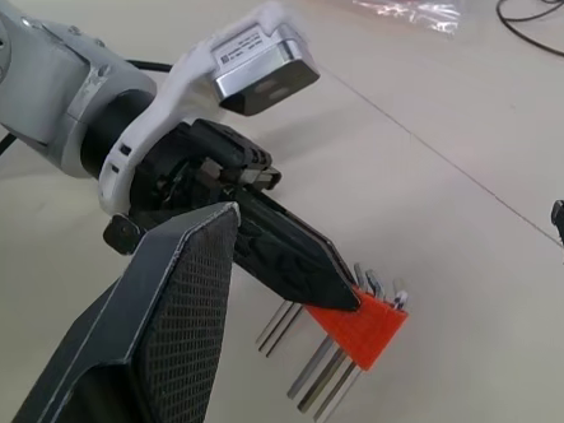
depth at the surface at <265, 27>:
20.4 centimeters
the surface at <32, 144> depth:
24.0 centimeters
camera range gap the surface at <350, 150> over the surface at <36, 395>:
32.2 centimeters
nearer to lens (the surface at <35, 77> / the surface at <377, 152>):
the surface at <35, 77>
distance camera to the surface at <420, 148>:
39.2 centimeters
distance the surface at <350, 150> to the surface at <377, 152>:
2.1 centimeters
